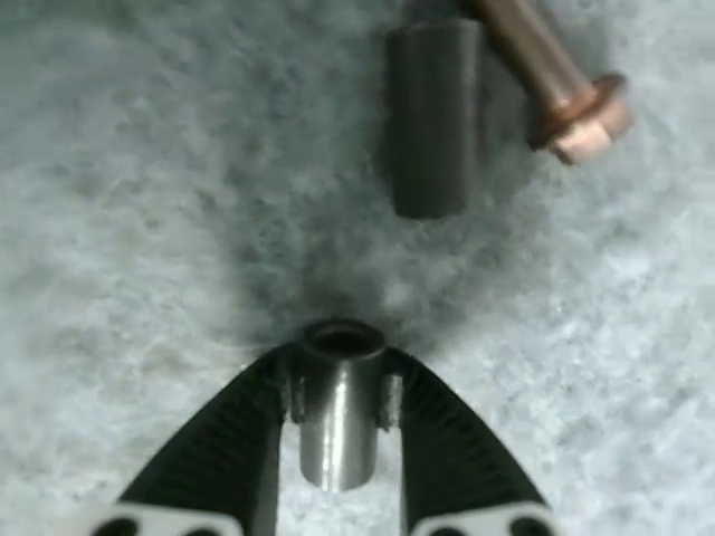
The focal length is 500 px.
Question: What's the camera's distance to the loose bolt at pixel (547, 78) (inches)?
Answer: 4.5

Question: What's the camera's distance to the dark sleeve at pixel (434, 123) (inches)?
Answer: 4.4

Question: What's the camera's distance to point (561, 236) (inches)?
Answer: 5.5

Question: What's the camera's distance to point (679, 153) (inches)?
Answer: 5.3

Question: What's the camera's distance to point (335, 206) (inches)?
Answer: 5.1

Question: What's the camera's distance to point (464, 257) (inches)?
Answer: 5.4

